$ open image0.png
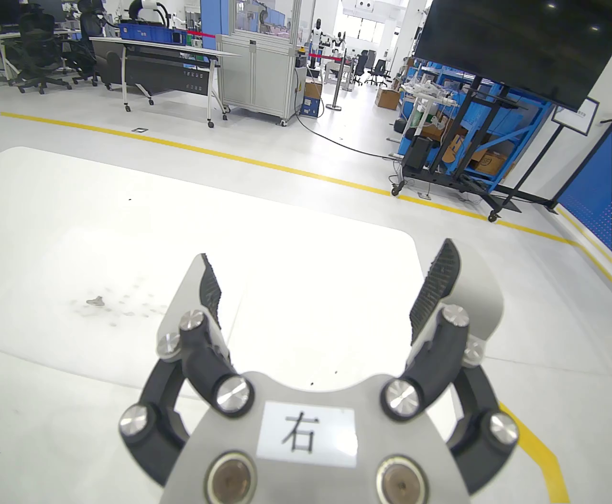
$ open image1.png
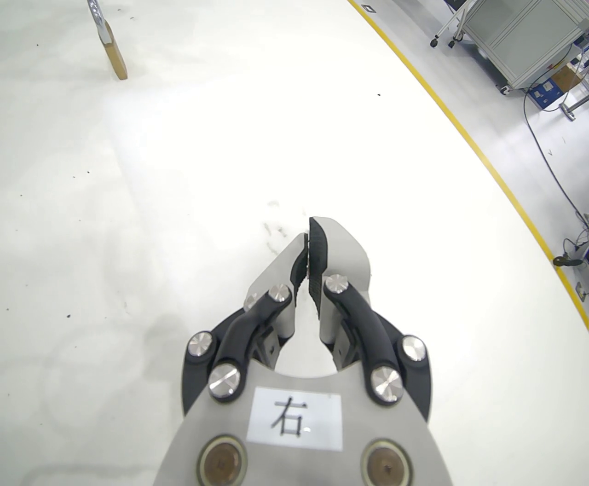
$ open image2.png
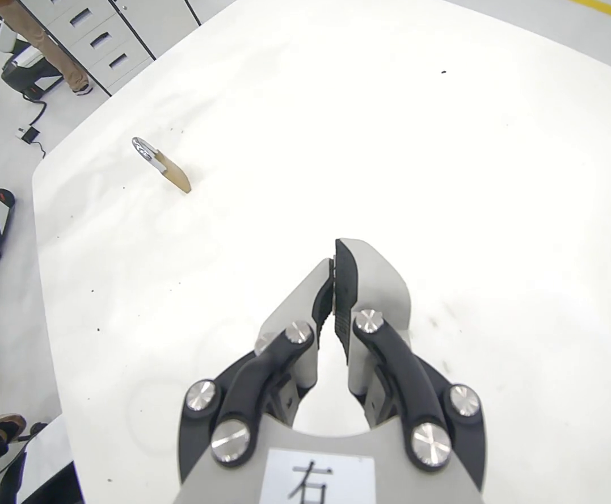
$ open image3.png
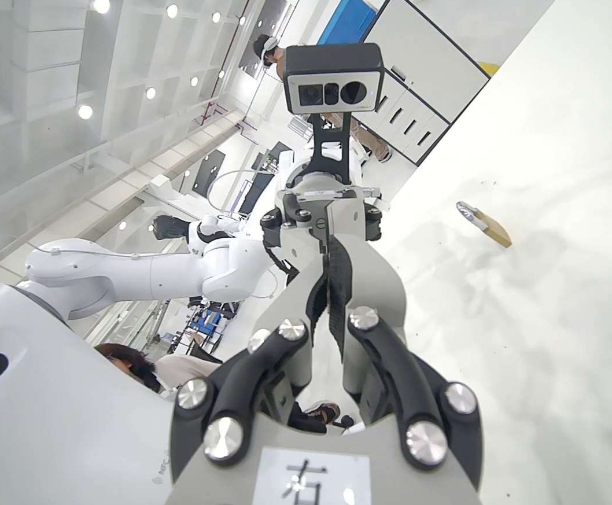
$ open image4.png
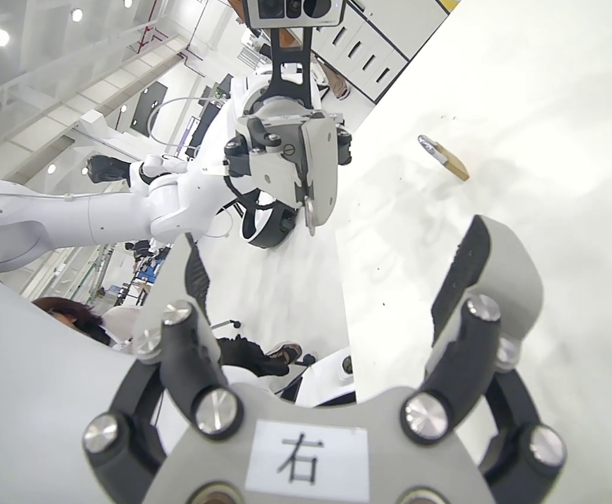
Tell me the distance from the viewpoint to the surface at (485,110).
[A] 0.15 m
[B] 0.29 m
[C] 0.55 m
[B] 0.29 m
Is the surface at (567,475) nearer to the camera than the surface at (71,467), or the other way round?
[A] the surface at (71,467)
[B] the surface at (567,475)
[B] the surface at (567,475)
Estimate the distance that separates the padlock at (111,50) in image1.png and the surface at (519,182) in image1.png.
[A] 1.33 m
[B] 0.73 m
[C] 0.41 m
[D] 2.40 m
[D] 2.40 m
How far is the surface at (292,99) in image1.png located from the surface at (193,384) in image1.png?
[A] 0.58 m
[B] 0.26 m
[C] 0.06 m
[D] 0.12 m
[B] 0.26 m
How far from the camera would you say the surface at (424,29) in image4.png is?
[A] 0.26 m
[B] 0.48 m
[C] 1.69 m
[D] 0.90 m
[C] 1.69 m
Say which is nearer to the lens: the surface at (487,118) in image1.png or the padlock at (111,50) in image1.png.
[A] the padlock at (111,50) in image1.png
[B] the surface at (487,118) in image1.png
[A] the padlock at (111,50) in image1.png
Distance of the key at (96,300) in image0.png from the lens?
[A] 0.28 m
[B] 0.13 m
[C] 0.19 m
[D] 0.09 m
[A] 0.28 m
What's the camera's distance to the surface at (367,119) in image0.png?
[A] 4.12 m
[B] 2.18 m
[A] 4.12 m
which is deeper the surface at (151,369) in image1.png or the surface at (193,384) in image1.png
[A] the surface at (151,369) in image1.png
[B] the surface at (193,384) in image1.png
[A] the surface at (151,369) in image1.png
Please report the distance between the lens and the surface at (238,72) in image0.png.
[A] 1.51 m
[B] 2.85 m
[B] 2.85 m
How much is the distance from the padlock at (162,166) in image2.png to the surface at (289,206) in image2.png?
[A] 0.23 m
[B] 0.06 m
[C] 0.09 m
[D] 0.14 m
[D] 0.14 m
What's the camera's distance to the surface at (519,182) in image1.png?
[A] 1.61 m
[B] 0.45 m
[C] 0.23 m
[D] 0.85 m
[A] 1.61 m
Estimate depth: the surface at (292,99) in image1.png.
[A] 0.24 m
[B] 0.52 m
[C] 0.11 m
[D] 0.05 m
[A] 0.24 m
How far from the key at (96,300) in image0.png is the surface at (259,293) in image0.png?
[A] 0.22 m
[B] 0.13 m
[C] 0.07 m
[A] 0.22 m
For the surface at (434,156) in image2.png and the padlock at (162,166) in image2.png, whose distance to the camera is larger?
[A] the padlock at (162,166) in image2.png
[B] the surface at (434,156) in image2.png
[A] the padlock at (162,166) in image2.png
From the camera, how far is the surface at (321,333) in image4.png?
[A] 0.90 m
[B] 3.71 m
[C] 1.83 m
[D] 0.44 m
[C] 1.83 m
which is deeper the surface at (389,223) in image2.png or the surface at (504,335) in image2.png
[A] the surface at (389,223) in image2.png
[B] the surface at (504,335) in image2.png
[A] the surface at (389,223) in image2.png
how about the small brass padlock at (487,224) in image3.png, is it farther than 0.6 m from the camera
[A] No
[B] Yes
[A] No
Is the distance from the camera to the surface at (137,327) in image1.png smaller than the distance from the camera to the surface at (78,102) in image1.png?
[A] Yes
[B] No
[A] Yes
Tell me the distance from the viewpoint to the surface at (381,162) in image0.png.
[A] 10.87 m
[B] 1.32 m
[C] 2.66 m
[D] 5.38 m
[C] 2.66 m
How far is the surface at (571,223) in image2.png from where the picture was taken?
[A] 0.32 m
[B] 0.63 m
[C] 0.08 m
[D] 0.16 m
[D] 0.16 m
